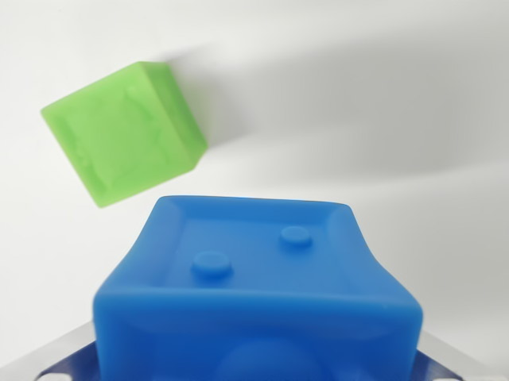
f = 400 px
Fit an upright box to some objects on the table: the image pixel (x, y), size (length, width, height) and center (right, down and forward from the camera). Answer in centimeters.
green block: [132, 130]; [5.7, 5.5, 5.2]; [-6.4, -3.3, 22.2] cm

